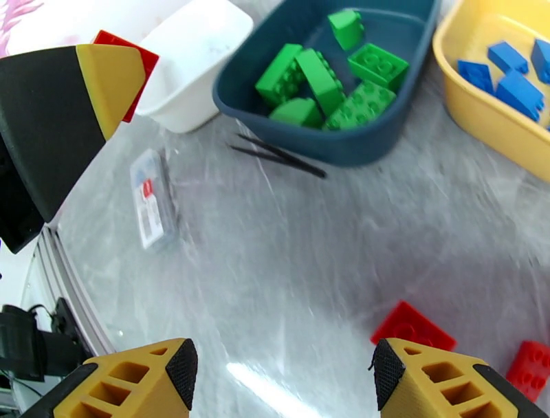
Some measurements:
How far left or right should I steer the arm to line up with the loose red bricks @ (412, 328)? Answer in inches.
right: 3.0

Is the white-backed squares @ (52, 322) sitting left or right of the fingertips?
Not in the image

